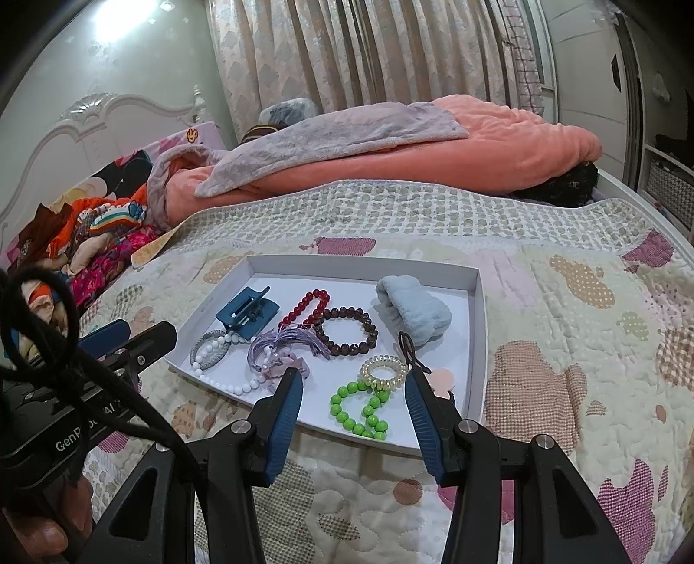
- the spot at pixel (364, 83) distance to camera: 50.3 inches
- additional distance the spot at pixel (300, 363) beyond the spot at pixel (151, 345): 5.2 inches
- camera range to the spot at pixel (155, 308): 16.4 inches
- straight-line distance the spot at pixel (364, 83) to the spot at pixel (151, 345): 74.3 inches
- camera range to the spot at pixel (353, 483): 6.9 inches
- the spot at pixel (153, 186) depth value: 27.0 inches
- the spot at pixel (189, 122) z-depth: 51.3 inches
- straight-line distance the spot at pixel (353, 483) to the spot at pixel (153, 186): 40.6 inches
